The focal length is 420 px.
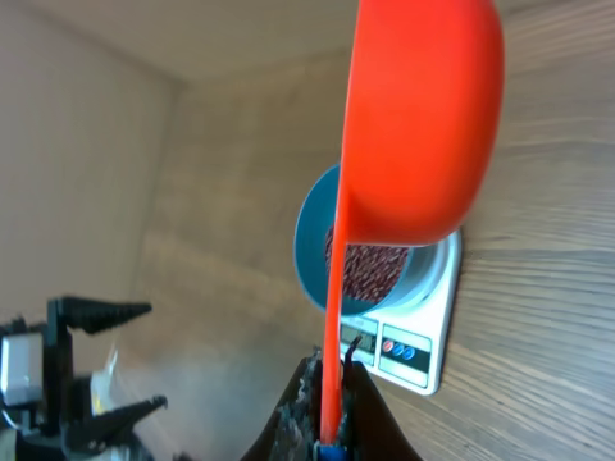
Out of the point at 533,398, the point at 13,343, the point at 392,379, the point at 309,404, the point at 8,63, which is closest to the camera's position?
the point at 309,404

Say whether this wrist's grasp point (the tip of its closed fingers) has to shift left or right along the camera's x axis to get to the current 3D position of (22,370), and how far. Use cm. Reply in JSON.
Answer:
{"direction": "left", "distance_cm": 22.4}

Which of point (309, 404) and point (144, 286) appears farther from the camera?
point (144, 286)

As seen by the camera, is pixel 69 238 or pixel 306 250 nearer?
pixel 306 250

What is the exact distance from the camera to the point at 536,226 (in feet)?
1.270

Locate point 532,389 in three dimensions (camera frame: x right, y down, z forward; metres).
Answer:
(0.207, 0.147, 0.365)

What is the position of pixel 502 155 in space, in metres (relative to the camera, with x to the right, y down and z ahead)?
(0.208, -0.080, 0.424)

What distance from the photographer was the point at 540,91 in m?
0.407

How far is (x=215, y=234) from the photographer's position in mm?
826

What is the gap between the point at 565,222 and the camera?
36.8 centimetres

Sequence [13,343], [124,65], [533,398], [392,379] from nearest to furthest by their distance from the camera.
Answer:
[13,343] < [533,398] < [392,379] < [124,65]

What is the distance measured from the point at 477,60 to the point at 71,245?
106.7 cm

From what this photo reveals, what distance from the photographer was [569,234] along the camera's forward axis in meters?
0.364

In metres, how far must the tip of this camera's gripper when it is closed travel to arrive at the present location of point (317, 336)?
0.496

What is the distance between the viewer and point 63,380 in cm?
38.8

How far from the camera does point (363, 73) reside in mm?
84

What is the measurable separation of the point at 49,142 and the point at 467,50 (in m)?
1.019

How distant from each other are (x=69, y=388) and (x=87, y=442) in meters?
0.058

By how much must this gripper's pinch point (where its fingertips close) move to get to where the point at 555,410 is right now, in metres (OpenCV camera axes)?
(0.211, 0.125, 0.253)

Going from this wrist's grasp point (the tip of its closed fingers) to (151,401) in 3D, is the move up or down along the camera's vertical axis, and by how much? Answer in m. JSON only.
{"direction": "down", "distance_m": 0.119}

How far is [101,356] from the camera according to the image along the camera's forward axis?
42.11 inches

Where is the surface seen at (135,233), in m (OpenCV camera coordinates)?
(-0.428, 0.008, 1.077)

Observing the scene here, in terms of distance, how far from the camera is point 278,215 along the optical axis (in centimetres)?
68.9

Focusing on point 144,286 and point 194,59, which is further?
point 144,286

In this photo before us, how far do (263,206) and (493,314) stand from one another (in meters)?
0.435

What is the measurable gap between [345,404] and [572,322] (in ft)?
1.195

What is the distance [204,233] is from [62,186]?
0.352 meters
